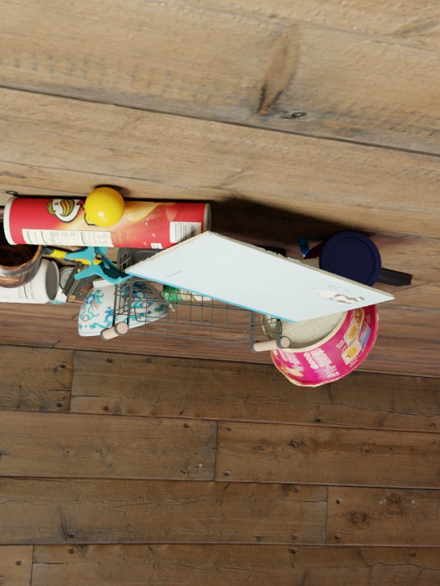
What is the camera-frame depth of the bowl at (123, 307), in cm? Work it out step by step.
Opposite edges: (78, 324), (169, 305)
Physical size parallel to the image plane ≈ 14.3 cm
Apparent size = √((169 - 78)² + (324 - 305)²) = 93 px
Focal length ≈ 750 px
Depth = focal length · physical size / apparent size = 750 · 14.3 / 93 = 115.3 cm
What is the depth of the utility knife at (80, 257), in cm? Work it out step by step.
Opposite edges: (43, 255), (105, 255)
Physical size parallel to the image plane ≈ 9.4 cm
Apparent size = 105 - 43 = 62 px
Depth = focal length · physical size / apparent size = 750 · 9.4 / 62 = 113.7 cm
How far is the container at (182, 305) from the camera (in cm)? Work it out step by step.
Opposite edges: (103, 327), (294, 343)
Physical size parallel to the image plane ≈ 26.4 cm
Apparent size = √((294 - 103)² + (343 - 327)²) = 192 px
Depth = focal length · physical size / apparent size = 750 · 26.4 / 192 = 103.1 cm
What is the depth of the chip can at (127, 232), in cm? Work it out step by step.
Opposite edges: (3, 221), (209, 227)
Physical size parallel to the image plane ≈ 22.2 cm
Apparent size = √((209 - 3)² + (227 - 221)²) = 206 px
Depth = focal length · physical size / apparent size = 750 · 22.2 / 206 = 80.8 cm
